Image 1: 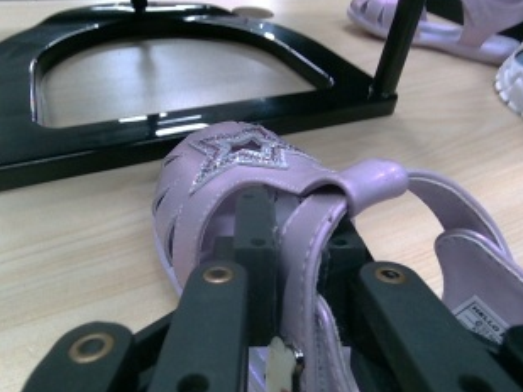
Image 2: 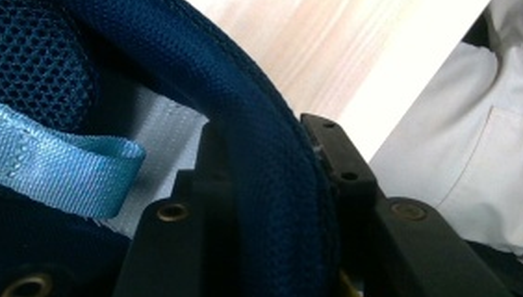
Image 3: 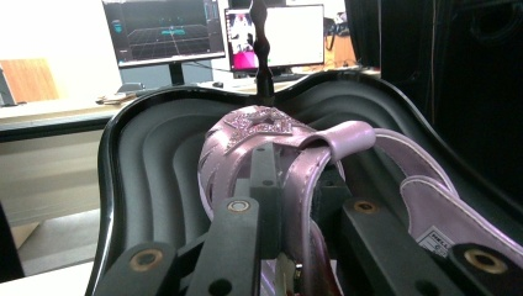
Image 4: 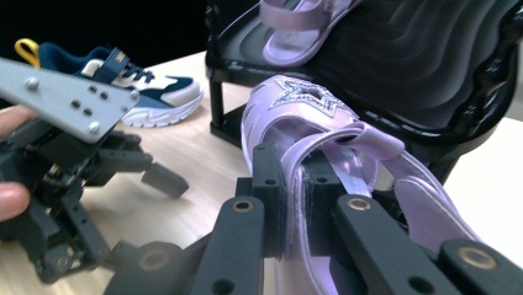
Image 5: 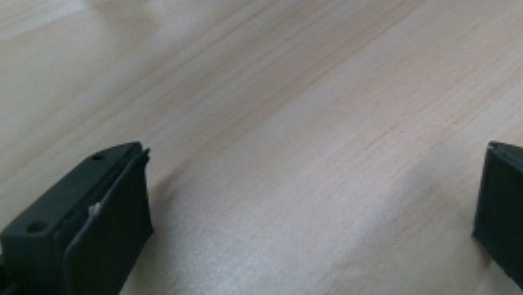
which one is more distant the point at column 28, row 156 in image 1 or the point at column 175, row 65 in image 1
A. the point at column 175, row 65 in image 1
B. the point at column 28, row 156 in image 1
A
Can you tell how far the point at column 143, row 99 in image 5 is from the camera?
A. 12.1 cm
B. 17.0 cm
A
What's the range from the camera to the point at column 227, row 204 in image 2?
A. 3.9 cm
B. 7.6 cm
B
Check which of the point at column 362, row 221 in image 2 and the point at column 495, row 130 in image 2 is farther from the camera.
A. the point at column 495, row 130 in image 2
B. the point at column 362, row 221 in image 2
A
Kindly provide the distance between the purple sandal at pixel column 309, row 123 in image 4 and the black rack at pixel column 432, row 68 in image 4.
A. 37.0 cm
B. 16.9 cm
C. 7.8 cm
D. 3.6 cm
B
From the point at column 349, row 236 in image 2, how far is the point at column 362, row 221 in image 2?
0.4 cm
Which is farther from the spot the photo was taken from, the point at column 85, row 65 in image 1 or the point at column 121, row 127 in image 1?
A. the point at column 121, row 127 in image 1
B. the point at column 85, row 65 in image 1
B
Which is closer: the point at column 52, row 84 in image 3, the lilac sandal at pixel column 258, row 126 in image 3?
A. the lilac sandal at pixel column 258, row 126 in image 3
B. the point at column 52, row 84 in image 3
A
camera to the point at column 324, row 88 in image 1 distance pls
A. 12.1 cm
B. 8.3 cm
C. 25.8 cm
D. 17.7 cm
C
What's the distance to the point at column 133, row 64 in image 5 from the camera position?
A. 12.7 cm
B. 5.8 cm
A
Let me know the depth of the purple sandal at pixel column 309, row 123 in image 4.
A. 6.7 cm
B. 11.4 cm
B
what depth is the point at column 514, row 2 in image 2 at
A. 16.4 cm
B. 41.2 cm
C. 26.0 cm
B
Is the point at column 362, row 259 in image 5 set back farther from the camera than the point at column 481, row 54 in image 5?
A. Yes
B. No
B
